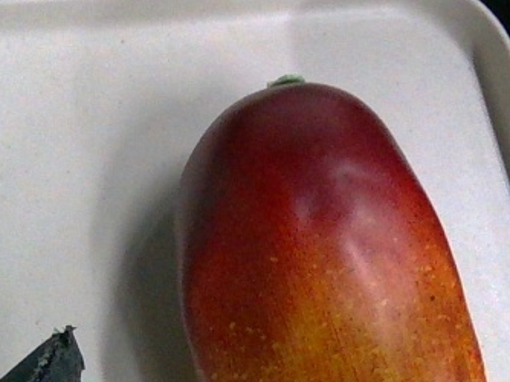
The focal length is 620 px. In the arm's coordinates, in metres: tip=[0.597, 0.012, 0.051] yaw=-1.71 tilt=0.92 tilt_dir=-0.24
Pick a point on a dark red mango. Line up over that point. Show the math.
Dark red mango: pixel (332, 309)
Spot straight below the gripper: (315, 344)
Error right in the image ≈ 0.003 m
Error up in the image ≈ 0.006 m
Image right, in the arm's axes = (cos(yaw), sin(yaw)) = (cos(-1.71), sin(-1.71)) = (-0.139, -0.990)
Image up, in the arm's axes = (-sin(yaw), cos(yaw)) = (0.990, -0.139)
Move = error right × image right + error up × image up = 0.003 × (-0.139, -0.990) + 0.006 × (0.990, -0.139) = (0.006, -0.004) m
Goal = tip + move = (0.597, 0.012) + (0.006, -0.004) = (0.603, 0.008) m
Distance to move = √(0.006² + (-0.004)²) = 0.007 m
Lined up before the move (within 0.02 m)? 0.007 < 0.02, so yes
